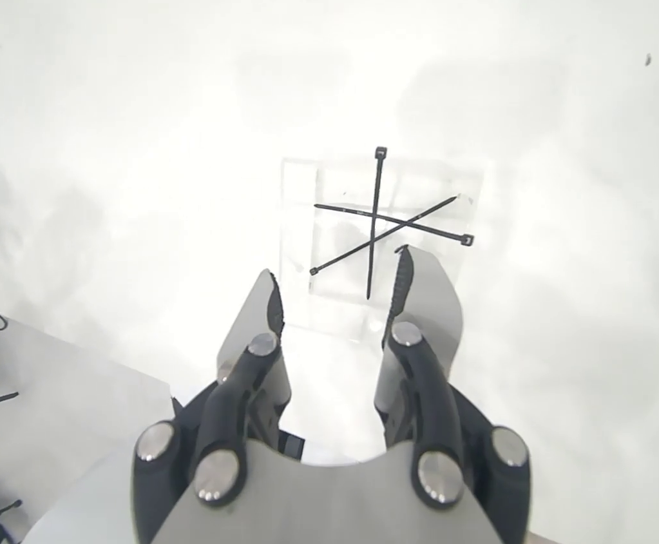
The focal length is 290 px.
- far object pixel (618,192) vs pixel (40,474): pixel (40,474)
- pixel (484,384) z-depth: 18 cm
- distance pixel (484,384) to pixel (124,392): 192 cm
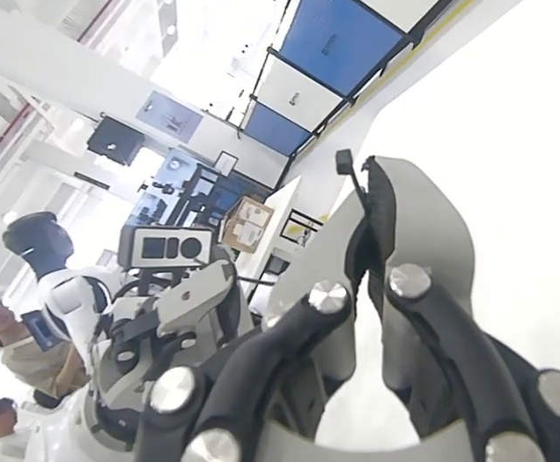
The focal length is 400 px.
- far object pixel (459,228) vs pixel (300,57): pixel (300,57)
- pixel (45,224) z-depth: 159 cm
- distance pixel (300,57) to pixel (526,301): 356 cm
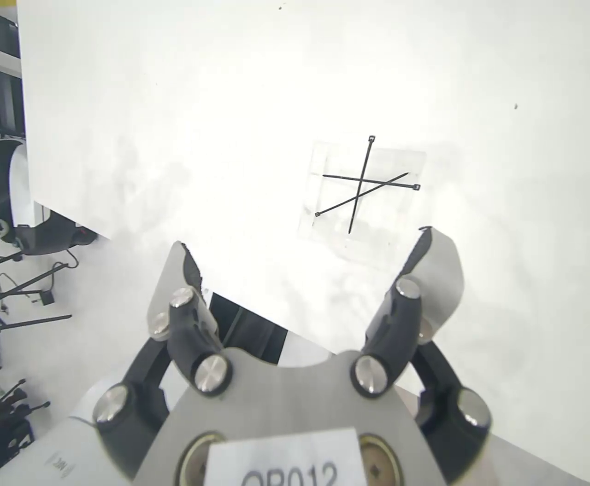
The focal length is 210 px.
- far object pixel (251,211) vs pixel (526,158): pixel (251,211)
- pixel (104,428) z-depth: 6 cm
- distance pixel (526,158) to pixel (404,62): 13 cm
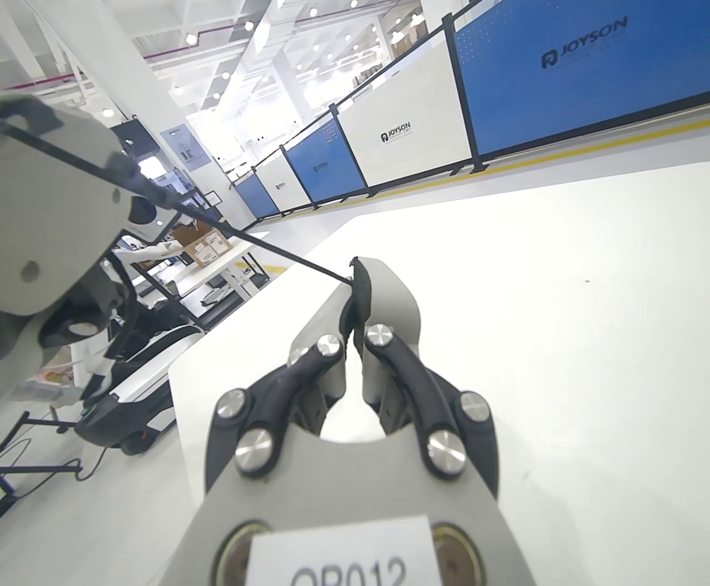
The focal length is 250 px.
- far object pixel (239,164) vs pixel (537,107): pixel (239,164)
- pixel (358,121) z-depth: 242 cm
- distance pixel (303,181) to pixel (323,188): 35 cm
